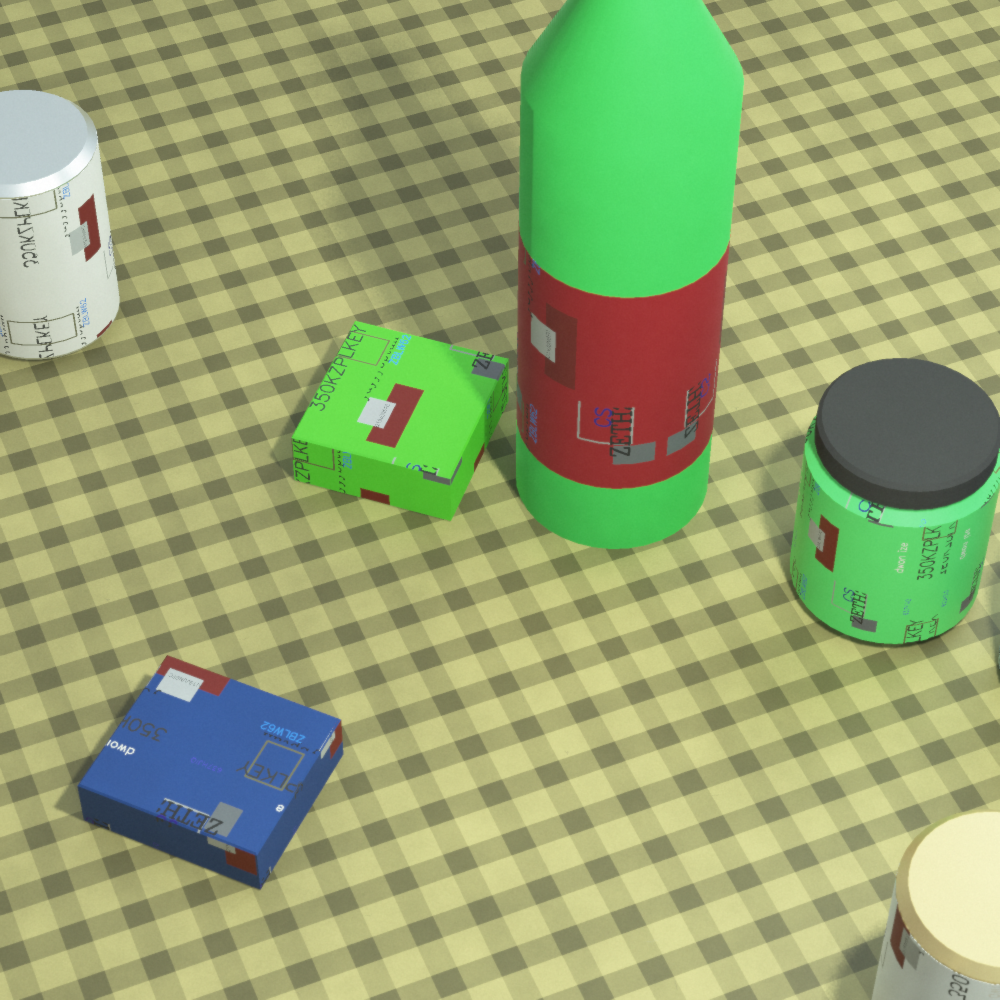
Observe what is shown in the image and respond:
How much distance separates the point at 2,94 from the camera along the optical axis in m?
1.251

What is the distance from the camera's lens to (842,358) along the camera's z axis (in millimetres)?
1294

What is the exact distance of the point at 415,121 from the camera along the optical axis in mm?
1409

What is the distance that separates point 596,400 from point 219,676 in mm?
196

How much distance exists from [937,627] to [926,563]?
0.048m

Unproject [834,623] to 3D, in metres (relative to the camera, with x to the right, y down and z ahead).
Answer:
(0.144, 0.053, 1.172)

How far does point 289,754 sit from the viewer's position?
1.104 metres

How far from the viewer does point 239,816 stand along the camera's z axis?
1.084 m

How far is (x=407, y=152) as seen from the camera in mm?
1392

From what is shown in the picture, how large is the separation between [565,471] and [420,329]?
0.155 meters

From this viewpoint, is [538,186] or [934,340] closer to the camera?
[538,186]

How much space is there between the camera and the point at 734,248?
1.345m

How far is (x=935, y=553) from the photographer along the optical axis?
112.8 cm

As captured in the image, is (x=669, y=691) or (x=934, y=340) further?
(x=934, y=340)

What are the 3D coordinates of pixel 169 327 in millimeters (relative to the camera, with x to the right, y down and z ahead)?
(-159, -83, 1306)

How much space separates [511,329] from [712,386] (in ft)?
0.531

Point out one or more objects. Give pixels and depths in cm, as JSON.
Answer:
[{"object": "jar", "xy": [896, 500], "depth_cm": 110.7}]

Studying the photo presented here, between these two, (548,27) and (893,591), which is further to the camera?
(893,591)
